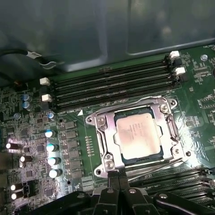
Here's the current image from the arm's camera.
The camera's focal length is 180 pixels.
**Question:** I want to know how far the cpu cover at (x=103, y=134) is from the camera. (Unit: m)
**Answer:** approx. 0.187 metres

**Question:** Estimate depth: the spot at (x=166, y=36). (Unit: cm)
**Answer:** approx. 18.9 centimetres

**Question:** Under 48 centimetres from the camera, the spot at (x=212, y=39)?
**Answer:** yes

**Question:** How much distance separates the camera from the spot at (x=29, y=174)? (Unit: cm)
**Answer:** approx. 18.5 centimetres

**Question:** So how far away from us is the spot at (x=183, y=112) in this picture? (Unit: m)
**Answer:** approx. 0.195 metres

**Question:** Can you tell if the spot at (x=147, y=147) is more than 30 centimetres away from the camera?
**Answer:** no

